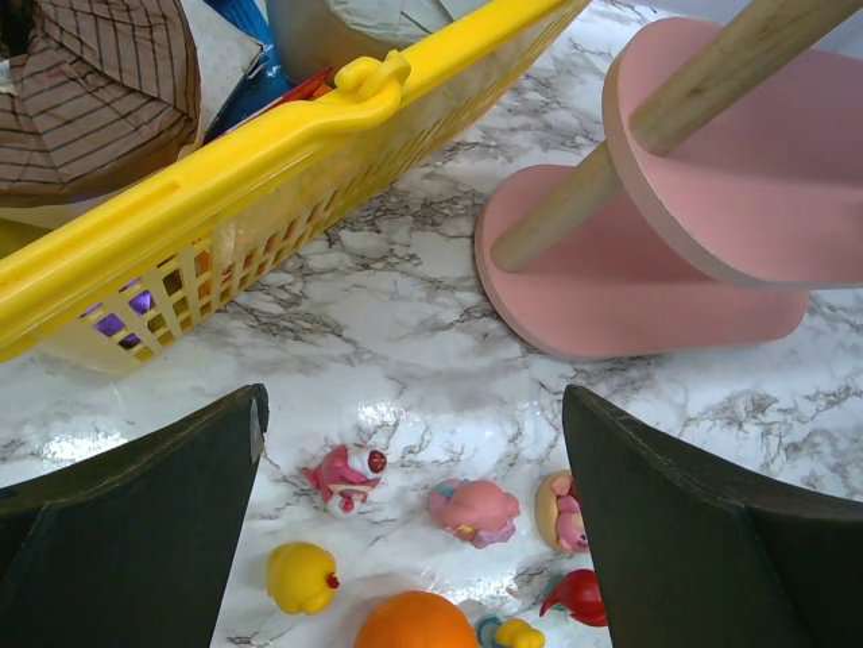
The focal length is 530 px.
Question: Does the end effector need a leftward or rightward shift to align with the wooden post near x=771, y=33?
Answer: Right.

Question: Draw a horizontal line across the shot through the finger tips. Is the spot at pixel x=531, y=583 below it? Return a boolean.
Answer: True.

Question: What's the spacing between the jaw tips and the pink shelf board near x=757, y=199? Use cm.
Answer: 26.4 cm.

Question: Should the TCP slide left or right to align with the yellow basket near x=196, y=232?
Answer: Left.

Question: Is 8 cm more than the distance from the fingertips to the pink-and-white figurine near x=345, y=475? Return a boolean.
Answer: False

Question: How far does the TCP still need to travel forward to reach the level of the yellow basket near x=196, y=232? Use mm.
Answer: 38 mm.

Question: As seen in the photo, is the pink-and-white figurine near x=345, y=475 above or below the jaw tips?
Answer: Below.

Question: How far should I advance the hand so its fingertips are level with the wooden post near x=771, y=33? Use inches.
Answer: 5.7 in.

